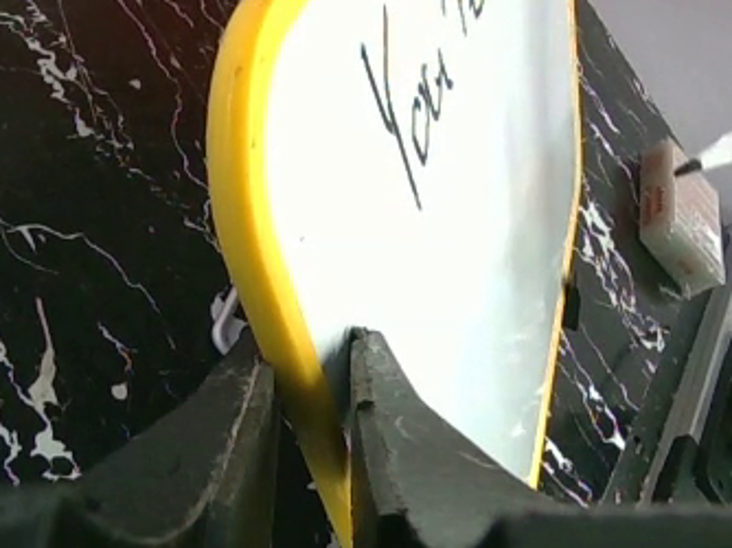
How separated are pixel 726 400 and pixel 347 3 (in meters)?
0.535

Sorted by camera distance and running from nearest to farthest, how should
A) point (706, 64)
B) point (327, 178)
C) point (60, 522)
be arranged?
1. point (60, 522)
2. point (327, 178)
3. point (706, 64)

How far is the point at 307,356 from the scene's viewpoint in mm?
125

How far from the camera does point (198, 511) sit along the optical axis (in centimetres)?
7.0

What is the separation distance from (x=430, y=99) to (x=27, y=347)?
14.6cm

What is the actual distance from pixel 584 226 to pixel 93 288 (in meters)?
0.373

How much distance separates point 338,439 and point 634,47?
75.4 centimetres

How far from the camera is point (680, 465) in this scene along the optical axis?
0.518 metres

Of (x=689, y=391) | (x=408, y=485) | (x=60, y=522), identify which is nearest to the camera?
(x=60, y=522)

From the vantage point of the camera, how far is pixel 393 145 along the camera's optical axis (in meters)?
0.165

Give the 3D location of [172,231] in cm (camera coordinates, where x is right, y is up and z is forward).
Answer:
(-7.1, 1.6, 31.0)

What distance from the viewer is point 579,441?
0.457 m

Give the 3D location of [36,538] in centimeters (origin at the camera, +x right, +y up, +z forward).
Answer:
(-1.4, -1.1, 3.5)

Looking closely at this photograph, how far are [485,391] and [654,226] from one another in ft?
1.345

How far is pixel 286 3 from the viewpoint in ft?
0.378

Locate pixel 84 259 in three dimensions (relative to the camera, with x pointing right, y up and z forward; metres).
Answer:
(-0.093, 0.005, 0.278)

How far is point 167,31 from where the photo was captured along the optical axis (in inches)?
13.78

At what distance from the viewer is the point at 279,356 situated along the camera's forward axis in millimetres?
124

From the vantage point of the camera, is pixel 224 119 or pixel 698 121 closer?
pixel 224 119

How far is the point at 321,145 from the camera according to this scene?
12.9 cm

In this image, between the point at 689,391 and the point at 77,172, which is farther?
the point at 689,391

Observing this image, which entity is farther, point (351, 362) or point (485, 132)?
point (485, 132)

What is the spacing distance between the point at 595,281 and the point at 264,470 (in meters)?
0.463
